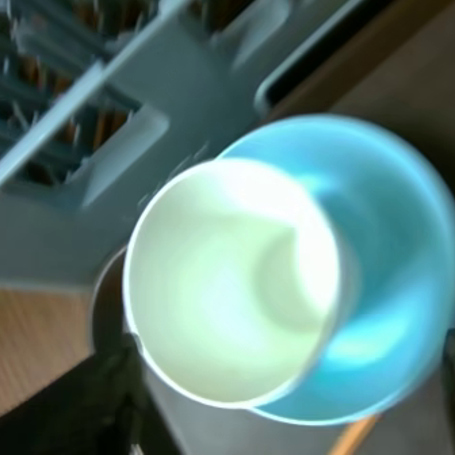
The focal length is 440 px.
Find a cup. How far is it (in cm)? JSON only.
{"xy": [239, 287], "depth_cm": 17.1}
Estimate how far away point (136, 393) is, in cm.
9.6
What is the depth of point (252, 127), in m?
0.227
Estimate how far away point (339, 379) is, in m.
0.183
